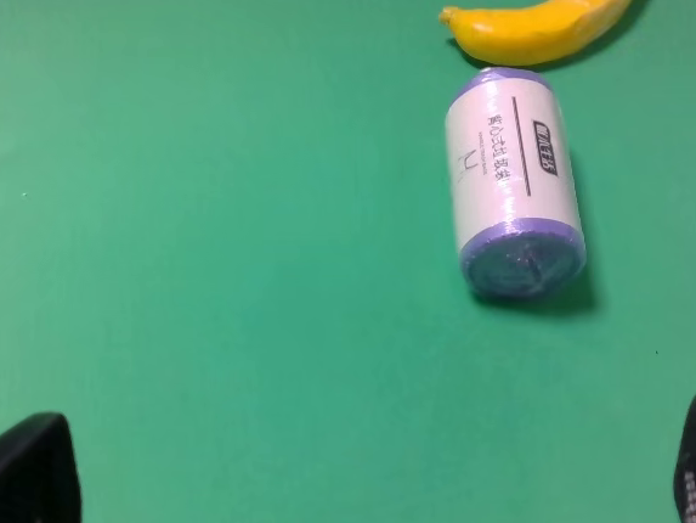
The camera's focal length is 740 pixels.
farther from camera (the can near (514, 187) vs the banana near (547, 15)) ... The banana.
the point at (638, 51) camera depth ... 0.508 m.
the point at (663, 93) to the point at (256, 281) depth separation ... 0.069 m.
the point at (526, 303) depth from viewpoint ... 0.406 m.
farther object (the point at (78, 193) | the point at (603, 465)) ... The point at (78, 193).
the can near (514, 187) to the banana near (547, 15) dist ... 0.173 m.
